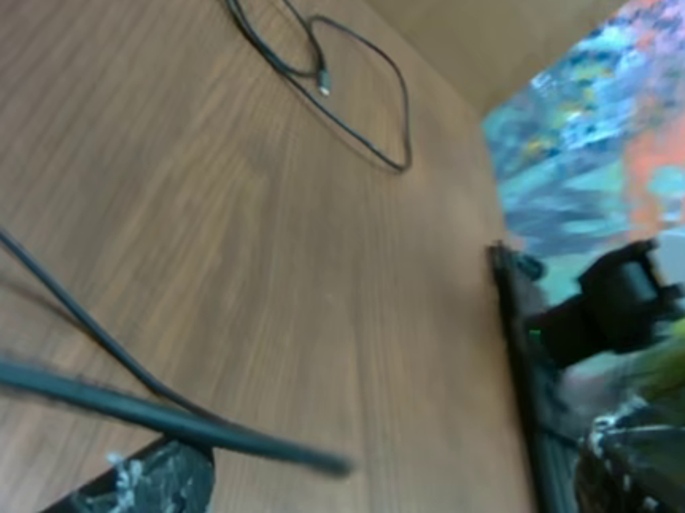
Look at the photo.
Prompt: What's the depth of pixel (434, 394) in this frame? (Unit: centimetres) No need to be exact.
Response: 39 centimetres

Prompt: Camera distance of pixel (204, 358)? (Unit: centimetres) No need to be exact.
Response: 28 centimetres

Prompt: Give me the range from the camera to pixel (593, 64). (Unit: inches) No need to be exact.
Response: 35 inches

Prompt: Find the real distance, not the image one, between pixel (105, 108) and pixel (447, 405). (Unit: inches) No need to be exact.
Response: 12 inches

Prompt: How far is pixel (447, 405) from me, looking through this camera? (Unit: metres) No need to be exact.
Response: 0.40 metres

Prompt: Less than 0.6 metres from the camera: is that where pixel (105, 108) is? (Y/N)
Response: Y

